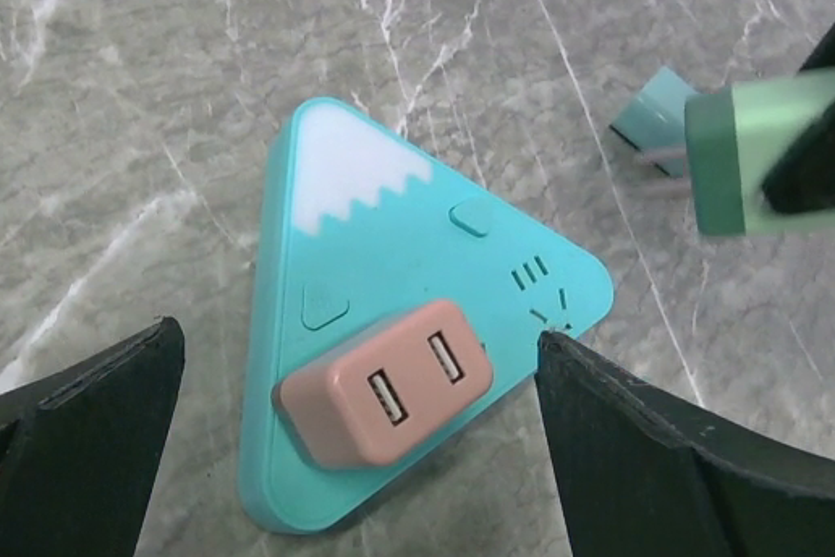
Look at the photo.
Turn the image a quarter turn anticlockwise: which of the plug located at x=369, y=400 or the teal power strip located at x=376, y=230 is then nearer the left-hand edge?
the teal power strip

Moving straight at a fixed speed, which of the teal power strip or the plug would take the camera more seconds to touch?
the teal power strip

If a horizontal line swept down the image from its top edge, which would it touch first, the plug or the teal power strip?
the teal power strip

